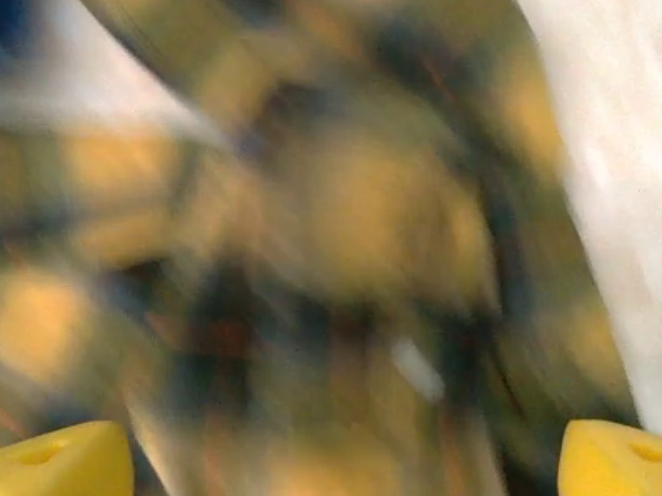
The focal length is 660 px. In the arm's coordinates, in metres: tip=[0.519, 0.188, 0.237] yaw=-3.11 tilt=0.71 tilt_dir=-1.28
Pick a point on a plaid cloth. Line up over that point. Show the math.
Plaid cloth: at (332, 308)
Spot straight below the gripper: (441, 391)
Error right in the image ≈ -0.048 m
Error up in the image ≈ 0.037 m
Image right, in the arm's axes = (cos(yaw), sin(yaw)) = (cos(-3.11), sin(-3.11)) = (-1.000, -0.032)
Image up, in the arm's axes = (-sin(yaw), cos(yaw)) = (0.032, -1.000)
Move = error right × image right + error up × image up = -0.048 × (-1.000, -0.032) + 0.037 × (0.032, -1.000) = (0.049, -0.035) m
New position = tip + move = (0.519, 0.188) + (0.049, -0.035) = (0.568, 0.153) m
Length of the move = √(0.049² + (-0.035)²) = 0.060 m
Lined up to begin with (within 0.02 m)? 0.060 ≥ 0.02, so no
